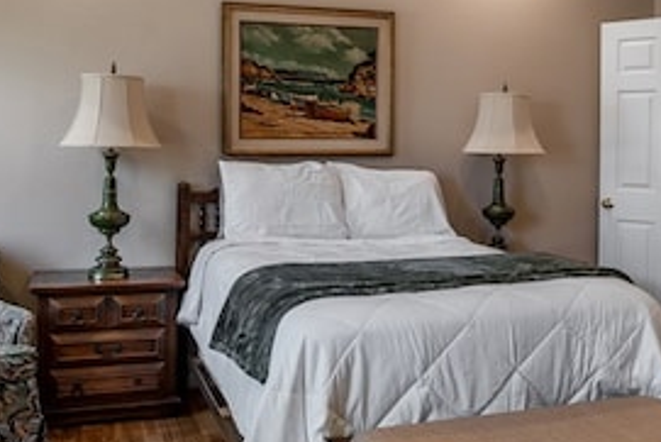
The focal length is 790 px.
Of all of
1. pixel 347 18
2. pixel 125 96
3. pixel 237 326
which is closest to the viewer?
pixel 237 326

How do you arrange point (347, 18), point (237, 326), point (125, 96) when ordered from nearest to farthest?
point (237, 326)
point (125, 96)
point (347, 18)

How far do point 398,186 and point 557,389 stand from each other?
183 centimetres

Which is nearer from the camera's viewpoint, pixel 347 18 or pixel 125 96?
pixel 125 96

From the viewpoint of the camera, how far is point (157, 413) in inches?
151

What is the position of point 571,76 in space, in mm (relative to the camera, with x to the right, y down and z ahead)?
(1560, -932, 4927)

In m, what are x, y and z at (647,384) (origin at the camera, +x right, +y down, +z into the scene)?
(1.04, 0.53, 2.56)

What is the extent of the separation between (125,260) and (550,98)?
274cm

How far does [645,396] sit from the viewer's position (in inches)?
99.4

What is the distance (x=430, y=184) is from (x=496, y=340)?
6.10 ft

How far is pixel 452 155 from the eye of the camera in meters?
4.68

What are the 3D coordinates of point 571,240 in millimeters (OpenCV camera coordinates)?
(1566, 117, 5025)

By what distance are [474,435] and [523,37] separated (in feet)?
10.6

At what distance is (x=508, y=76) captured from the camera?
477cm

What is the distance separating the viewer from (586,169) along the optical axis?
5.03m

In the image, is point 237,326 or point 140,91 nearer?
point 237,326

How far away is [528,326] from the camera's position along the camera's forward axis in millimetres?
2485

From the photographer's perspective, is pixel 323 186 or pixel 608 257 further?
pixel 608 257

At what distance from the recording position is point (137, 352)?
3767 mm

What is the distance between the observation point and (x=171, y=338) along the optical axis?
3.80 m

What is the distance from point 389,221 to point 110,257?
137cm

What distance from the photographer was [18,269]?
4016 mm

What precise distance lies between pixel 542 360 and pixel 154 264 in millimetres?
2321
